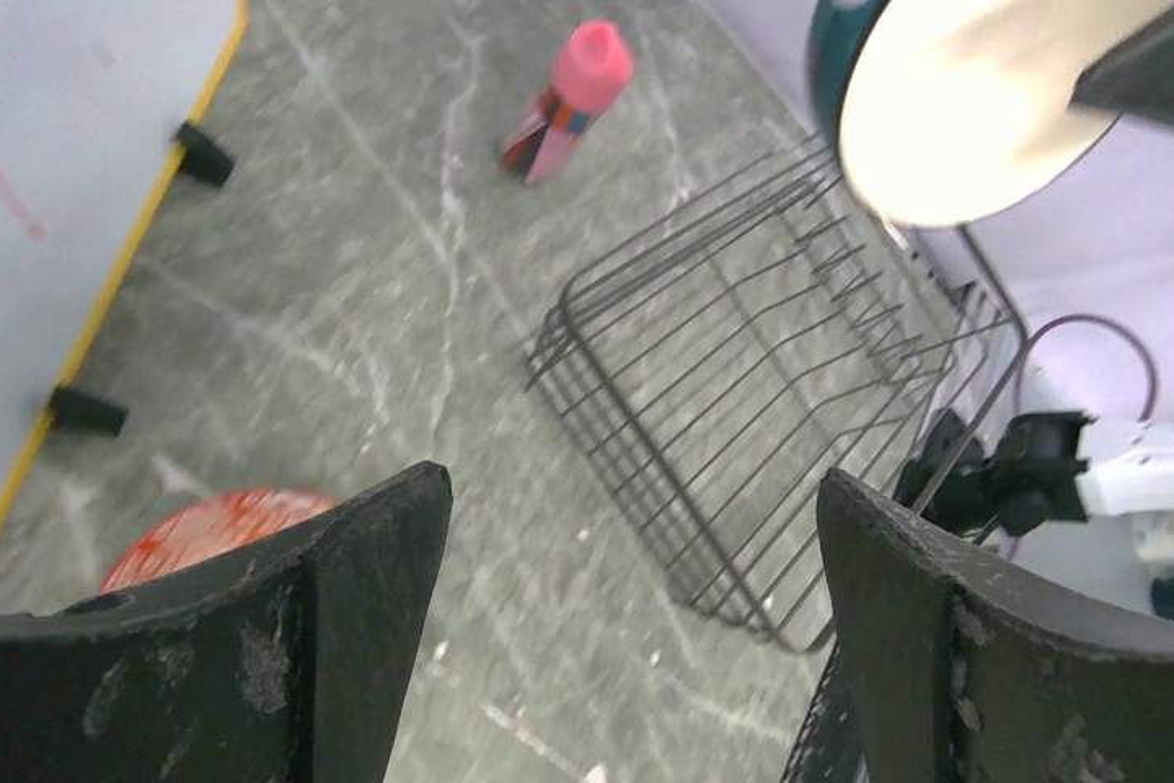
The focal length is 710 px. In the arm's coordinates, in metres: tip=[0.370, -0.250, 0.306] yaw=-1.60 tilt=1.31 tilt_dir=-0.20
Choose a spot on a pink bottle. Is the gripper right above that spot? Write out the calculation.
Pink bottle: pixel (569, 95)
Spot straight below the gripper: (365, 594)
Gap right in the picture ≈ 0.053 m
Gap up in the picture ≈ 0.284 m
Picture right, in the arm's axes = (cos(yaw), sin(yaw)) = (cos(-1.60), sin(-1.60)) = (-0.029, -1.000)
Picture up, in the arm's axes = (-sin(yaw), cos(yaw)) = (1.000, -0.029)
Move = gap right · picture right + gap up · picture up = 0.053 · (-0.029, -1.000) + 0.284 · (1.000, -0.029) = (0.282, -0.061) m
Target = tip + move = (0.370, -0.250) + (0.282, -0.061) = (0.652, -0.311) m
Length of the move = √(0.282² + (-0.061)²) = 0.289 m
Lined up (within 0.02 m)? 0.289 ≥ 0.02, so no
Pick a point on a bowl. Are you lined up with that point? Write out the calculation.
Bowl: pixel (964, 115)
Spot straight below the gripper: (365, 594)
Gap right in the picture ≈ 0.114 m
Gap up in the picture ≈ 0.138 m
Picture right, in the arm's axes = (cos(yaw), sin(yaw)) = (cos(-1.60), sin(-1.60)) = (-0.029, -1.000)
Picture up, in the arm's axes = (-sin(yaw), cos(yaw)) = (1.000, -0.029)
Move = gap right · picture right + gap up · picture up = 0.114 · (-0.029, -1.000) + 0.138 · (1.000, -0.029) = (0.135, -0.118) m
Target = tip + move = (0.370, -0.250) + (0.135, -0.118) = (0.505, -0.368) m
Length of the move = √(0.135² + (-0.118)²) = 0.179 m
Lined up (within 0.02 m)? 0.179 ≥ 0.02, so no
